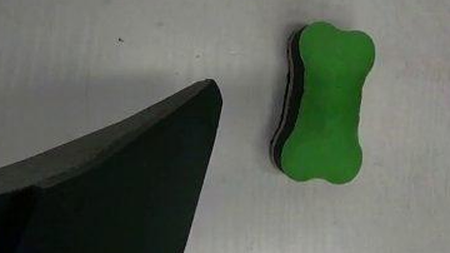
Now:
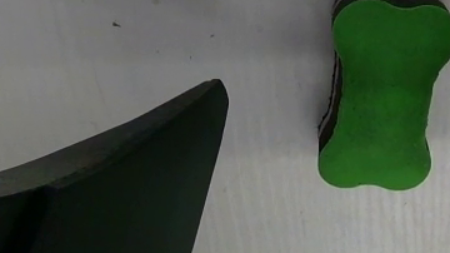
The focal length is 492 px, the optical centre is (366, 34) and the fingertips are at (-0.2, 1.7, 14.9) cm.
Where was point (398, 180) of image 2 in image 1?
[339, 173]
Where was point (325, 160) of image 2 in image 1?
[287, 153]
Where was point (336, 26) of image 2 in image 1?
[301, 40]
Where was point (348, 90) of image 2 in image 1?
[307, 88]
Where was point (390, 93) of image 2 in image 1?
[335, 92]
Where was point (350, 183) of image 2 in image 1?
[304, 176]
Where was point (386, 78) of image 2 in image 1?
[333, 80]
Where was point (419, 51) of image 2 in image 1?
[353, 61]
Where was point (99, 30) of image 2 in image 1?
[106, 44]
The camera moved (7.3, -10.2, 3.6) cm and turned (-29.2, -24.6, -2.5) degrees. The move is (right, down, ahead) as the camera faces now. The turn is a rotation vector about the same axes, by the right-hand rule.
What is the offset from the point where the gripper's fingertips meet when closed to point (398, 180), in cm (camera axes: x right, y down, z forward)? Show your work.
In image 1: (339, 173)
Lens distortion: small
With the camera's turn undone = (339, 173) rotated by (29.2, 24.6, 2.5) degrees = (563, -83)
Disparity in y = -83 - 180 = -263 px
Pixels from centre = -83 - 34 = -117 px
Depth = (focal length * move down - pixels from centre * move ahead) / disparity = (492 * (-10.2) - (-117) * 3.6) / (-263) = (-5018.4 - (-421.2)) / (-263) = -4597.2 / (-263) = 17.5 cm
Right of the camera = (x - centre x) * depth / focal length = (398 - 366) * 17.5 / 492 = 1.1 cm
Down from the camera = (y - centre y) * depth / focal length = (180 - 34) * 17.5 / 492 = 5.2 cm
From the fingertips = (right, down, depth) - fingertips = (1.1, 5.2, 17.5) - (-0.2, 1.7, 14.9) = (1.3, 3.5, 2.6) cm
Between the fingers? no
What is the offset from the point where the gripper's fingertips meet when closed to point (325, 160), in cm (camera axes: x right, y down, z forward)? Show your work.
In image 1: (287, 153)
Lens distortion: small
With the camera's turn undone = (287, 153) rotated by (29.2, 24.6, 2.5) degrees = (508, -107)
Disparity in y = -107 - 160 = -267 px
Pixels from centre = -107 - 34 = -141 px
Depth = (focal length * move down - pixels from centre * move ahead) / disparity = (492 * (-10.2) - (-141) * 3.6) / (-267) = (-5018.4 - (-507.6)) / (-267) = -4510.8 / (-267) = 16.9 cm
Right of the camera = (x - centre x) * depth / focal length = (325 - 366) * 16.9 / 492 = -1.4 cm
Down from the camera = (y - centre y) * depth / focal length = (160 - 34) * 16.9 / 492 = 4.3 cm
From the fingertips = (right, down, depth) - fingertips = (-1.4, 4.3, 16.9) - (-0.2, 1.7, 14.9) = (-1.2, 2.6, 2.0) cm
Between the fingers? no
